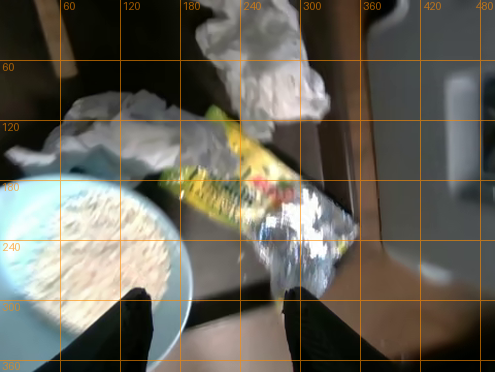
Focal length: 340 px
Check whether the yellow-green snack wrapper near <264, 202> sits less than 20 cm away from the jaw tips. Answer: Yes
